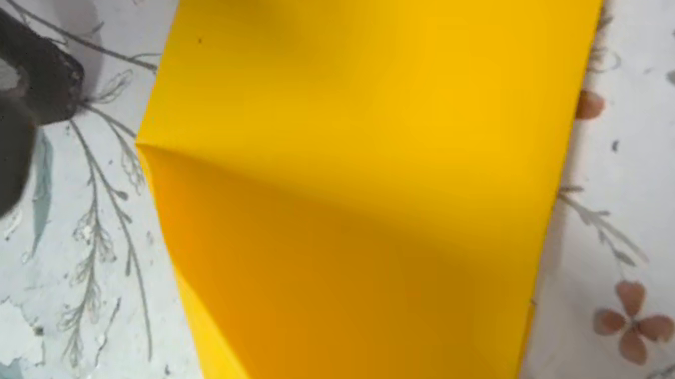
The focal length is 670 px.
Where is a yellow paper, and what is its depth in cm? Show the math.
Location: (357, 123)
Endpoints: (148, 172), (537, 260)
Span in pixels = √((537 − 148)² + (260 − 172)²) = 399 px
True span ≈ 9.0 cm
Distance = focal length × true span / span in pixels = 670 × 9.0 / 399 = 15.1 cm
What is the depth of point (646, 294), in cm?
12.0
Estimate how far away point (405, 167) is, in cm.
13.8
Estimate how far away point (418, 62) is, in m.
0.142
